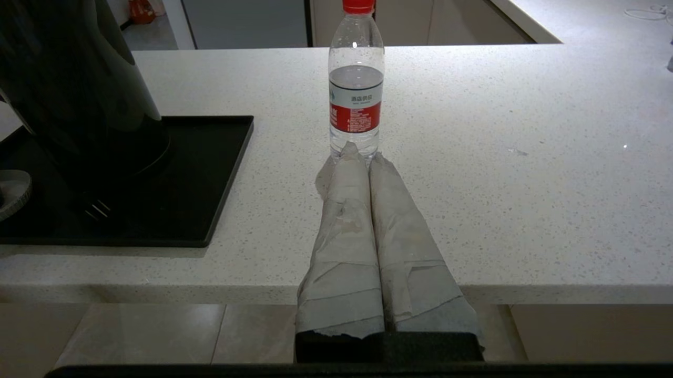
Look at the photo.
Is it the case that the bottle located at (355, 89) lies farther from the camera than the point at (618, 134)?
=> nope
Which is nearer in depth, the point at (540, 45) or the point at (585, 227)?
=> point at (585, 227)
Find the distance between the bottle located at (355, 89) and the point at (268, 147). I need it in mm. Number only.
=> 170
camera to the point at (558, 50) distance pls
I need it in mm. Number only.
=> 702
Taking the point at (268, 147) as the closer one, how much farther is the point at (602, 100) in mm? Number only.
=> 79
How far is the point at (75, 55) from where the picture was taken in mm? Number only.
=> 324
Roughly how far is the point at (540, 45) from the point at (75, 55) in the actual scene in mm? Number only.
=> 816
